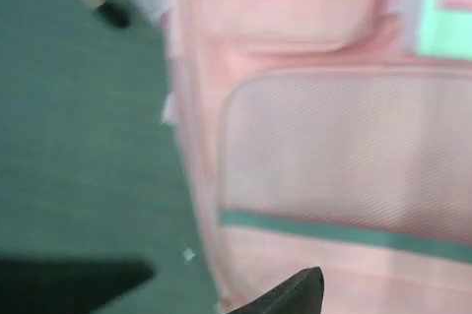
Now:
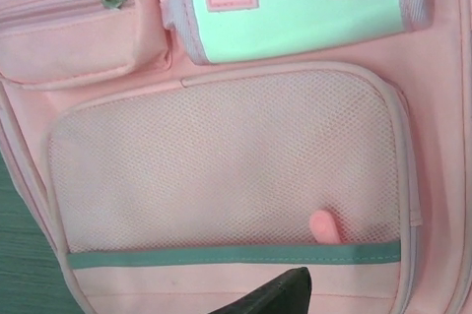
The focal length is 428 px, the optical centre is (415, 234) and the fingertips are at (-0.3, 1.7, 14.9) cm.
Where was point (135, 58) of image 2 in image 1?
[348, 37]
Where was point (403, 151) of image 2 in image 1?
out of view
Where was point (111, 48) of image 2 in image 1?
[325, 24]
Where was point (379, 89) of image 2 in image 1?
out of view
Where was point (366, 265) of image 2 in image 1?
out of view
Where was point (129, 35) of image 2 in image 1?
[347, 16]
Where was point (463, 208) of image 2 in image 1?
out of view
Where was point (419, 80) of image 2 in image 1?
out of view
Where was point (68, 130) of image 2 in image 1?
[255, 92]
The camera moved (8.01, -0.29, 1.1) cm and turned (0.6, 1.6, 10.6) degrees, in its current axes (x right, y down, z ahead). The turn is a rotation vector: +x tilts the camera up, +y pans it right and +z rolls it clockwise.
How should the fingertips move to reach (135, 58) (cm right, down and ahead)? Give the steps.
In image 1: (348, 37)
Lens distortion: small
Without the rotation = (348, 37) rotated by (-0.6, -1.6, -10.6) degrees = (301, 58)
Shift in x = 301 - 135 = 166 px
Pixels from centre = 301 - 415 = -114 px
Depth = (focal length * move right - pixels from centre * move ahead) / shift = (428 * 8.01 - (-114) * 1.1) / 166 = (3428.28 - (-125.4)) / 166 = 3553.68 / 166 = 21.4 cm
Right of the camera ≈ -14.2 cm
Down from the camera ≈ -9.0 cm
Offset = (right, down, depth) - fingertips = (-14.2, -9.0, 21.4) - (-0.3, 1.7, 14.9) = (-13.9, -10.7, 6.5) cm
Between the fingers? no
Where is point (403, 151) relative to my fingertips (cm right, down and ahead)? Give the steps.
In image 1: out of view, so can't triangulate
Depth ≈ 19.1 cm
Right of the camera = (x - centre x) * depth / focal length = (403 - 415) * 19.1 / 428 = -0.5 cm
Down from the camera = (y - centre y) * depth / focal length = (151 - 234) * 19.1 / 428 = -3.7 cm
Offset = (right, down, depth) - fingertips = (-0.5, -3.7, 19.1) - (-0.3, 1.7, 14.9) = (-0.2, -5.4, 4.2) cm
Between the fingers? no
